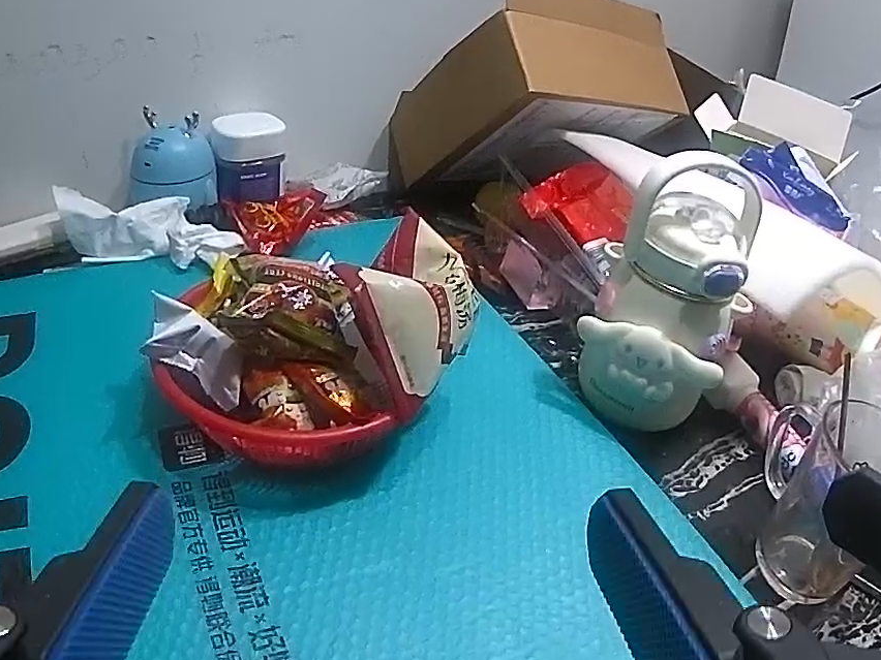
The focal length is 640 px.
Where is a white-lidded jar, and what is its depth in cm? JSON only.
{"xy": [248, 144], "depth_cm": 58.1}
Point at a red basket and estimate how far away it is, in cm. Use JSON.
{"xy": [271, 446], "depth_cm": 32.6}
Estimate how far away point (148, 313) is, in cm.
49.0
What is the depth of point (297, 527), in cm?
34.2
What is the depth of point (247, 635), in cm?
28.3
